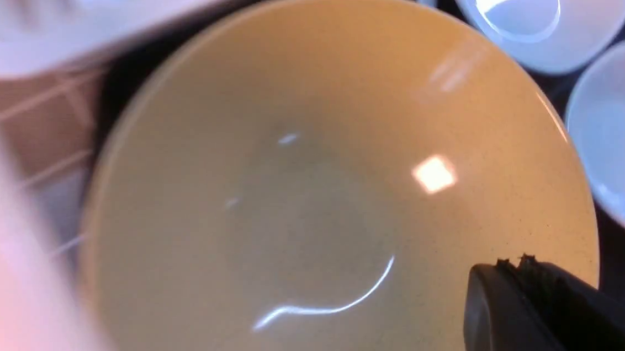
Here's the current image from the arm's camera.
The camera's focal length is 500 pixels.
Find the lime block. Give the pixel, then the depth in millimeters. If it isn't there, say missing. missing
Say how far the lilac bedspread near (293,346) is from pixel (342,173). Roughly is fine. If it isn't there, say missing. missing
